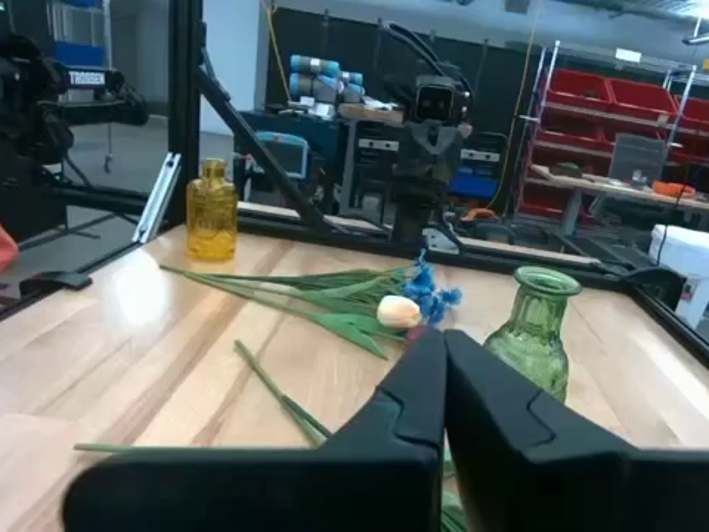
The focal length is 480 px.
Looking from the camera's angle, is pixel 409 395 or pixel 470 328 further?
pixel 470 328

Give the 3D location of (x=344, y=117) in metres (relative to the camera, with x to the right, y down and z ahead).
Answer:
(-0.049, -0.845, 2.737)

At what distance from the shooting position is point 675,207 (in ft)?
9.520

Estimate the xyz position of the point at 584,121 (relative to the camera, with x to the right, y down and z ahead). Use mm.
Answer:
(1988, -1249, 3961)

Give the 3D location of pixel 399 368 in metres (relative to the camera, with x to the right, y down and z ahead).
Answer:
(0.008, 0.018, 0.084)

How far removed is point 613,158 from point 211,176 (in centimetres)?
367.5

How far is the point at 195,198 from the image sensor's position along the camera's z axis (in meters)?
0.635

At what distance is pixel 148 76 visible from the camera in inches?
211.30

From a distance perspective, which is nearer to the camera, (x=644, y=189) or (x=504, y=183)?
(x=644, y=189)

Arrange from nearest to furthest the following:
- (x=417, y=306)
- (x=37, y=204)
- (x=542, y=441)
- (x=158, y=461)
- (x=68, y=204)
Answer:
(x=158, y=461)
(x=542, y=441)
(x=417, y=306)
(x=68, y=204)
(x=37, y=204)

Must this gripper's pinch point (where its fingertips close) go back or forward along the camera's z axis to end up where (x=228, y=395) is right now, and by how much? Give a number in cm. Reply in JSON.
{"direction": "forward", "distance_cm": 28.0}

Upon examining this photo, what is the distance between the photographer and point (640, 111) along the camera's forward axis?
149.73 inches

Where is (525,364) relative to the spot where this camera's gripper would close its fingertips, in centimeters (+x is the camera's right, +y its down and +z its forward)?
(10.4, 5.2, 22.9)

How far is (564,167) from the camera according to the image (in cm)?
327.0

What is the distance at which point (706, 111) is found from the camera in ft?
12.860

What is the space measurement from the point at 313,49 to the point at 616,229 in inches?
125.53

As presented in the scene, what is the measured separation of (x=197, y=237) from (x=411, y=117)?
0.320m

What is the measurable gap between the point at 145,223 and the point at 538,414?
28.16 inches

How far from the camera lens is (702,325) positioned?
285.8 cm

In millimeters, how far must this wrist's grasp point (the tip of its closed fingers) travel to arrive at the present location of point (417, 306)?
379

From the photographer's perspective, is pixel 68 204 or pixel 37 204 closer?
pixel 68 204

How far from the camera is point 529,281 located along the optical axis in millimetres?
338

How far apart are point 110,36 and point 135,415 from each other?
5.271 meters

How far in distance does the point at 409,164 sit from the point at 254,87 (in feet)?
16.726

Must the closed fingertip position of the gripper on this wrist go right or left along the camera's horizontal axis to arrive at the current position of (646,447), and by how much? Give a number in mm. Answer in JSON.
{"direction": "right", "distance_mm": 223}

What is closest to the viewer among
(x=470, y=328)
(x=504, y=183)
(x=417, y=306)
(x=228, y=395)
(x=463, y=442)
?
(x=463, y=442)

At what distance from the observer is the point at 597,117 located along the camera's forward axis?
390.6 centimetres
